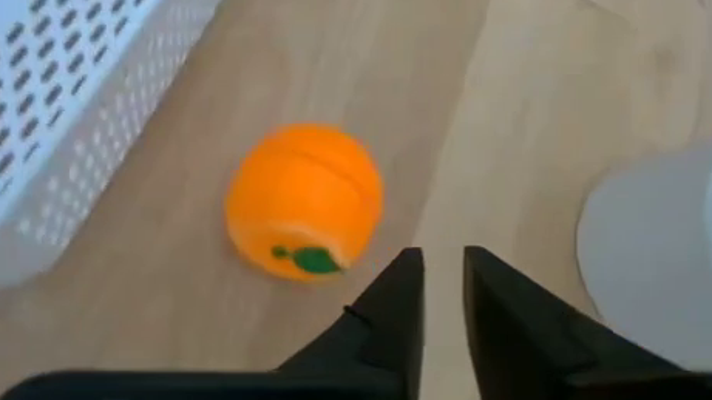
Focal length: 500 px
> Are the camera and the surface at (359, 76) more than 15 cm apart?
Yes.
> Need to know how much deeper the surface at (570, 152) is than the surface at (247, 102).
My estimate is 3.5 cm.
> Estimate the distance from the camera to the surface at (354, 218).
Roughly 16.4 cm from the viewpoint.
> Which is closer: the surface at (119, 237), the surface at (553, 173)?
The surface at (119, 237) is closest.
